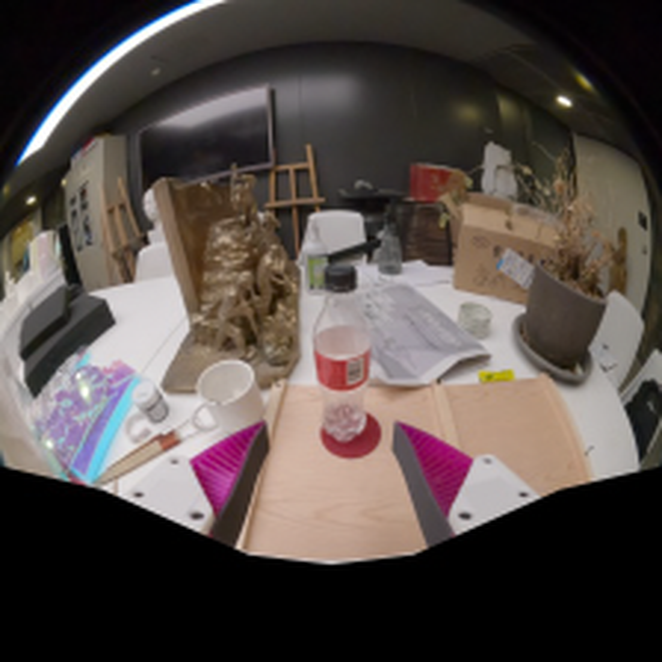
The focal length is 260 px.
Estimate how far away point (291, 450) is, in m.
0.34
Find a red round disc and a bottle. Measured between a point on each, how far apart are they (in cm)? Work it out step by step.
Red round disc: pixel (367, 441), depth ~ 34.3 cm
Bottle: pixel (341, 341), depth ~ 24.7 cm
Gap across the image ~ 15.5 cm
Depth gap = 34.3 - 24.7 = 9.6 cm
Straight-line distance = sqrt(gap across the image**2 + depth gap**2) = sqrt(15.5**2 + 9.6**2) = 18.2 cm
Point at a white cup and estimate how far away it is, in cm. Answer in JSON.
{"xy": [229, 388], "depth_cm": 39.1}
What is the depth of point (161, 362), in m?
0.51
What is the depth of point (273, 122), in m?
1.65
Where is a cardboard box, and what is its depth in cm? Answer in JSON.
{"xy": [486, 231], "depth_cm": 61.0}
